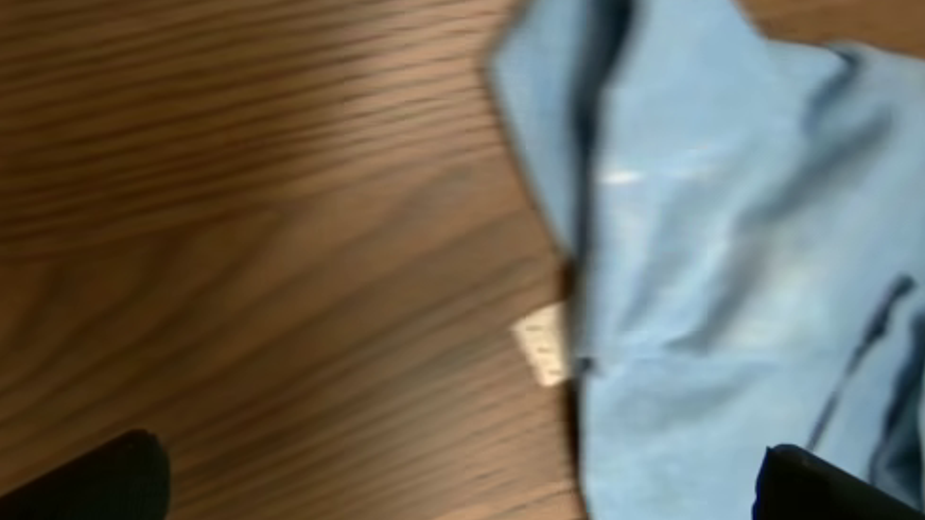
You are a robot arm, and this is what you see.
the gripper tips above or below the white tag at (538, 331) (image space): Below.
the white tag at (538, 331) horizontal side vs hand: Right.
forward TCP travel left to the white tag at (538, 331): 9.8 cm.
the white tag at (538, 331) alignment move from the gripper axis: Right: 2.4 cm / down: 4.1 cm.
